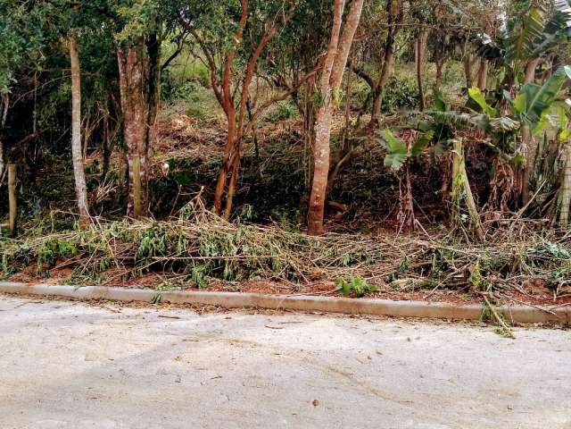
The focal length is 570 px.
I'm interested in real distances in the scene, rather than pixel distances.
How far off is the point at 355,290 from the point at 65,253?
486cm

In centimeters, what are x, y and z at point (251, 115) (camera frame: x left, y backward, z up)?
(83, -1367, 238)

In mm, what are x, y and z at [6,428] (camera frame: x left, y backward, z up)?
(1766, -3594, -1354)

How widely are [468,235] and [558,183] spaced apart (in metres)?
2.49

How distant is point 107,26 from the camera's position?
9.66 m

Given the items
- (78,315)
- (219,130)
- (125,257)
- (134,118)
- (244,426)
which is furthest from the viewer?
(219,130)

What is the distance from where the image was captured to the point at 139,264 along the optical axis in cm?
852

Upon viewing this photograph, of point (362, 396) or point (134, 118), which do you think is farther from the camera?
point (134, 118)

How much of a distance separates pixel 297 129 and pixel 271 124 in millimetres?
1163

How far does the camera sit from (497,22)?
11.5m

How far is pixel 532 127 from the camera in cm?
927

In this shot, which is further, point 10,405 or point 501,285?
point 501,285

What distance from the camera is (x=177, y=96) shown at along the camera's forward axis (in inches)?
595

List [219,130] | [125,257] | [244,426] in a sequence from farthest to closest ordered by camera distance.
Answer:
[219,130] > [125,257] > [244,426]

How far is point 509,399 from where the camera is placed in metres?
4.09

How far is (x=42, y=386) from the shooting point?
4.36 metres

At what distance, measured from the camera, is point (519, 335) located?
5.77 meters

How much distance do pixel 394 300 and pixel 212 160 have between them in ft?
31.0

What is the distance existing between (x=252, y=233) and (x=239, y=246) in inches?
15.6

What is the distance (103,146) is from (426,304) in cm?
1023

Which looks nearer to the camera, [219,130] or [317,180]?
[317,180]

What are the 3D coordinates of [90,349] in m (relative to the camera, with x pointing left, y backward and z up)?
(1.83, -5.31, -1.26)

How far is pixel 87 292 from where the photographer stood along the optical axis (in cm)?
792
